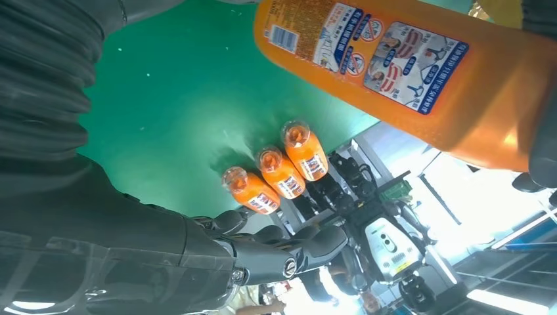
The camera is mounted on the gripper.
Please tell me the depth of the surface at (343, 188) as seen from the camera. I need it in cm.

Roughly 78.9 cm.

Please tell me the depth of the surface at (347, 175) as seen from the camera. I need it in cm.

Roughly 79.9 cm.

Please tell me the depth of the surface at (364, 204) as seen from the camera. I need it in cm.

Roughly 77.4 cm.

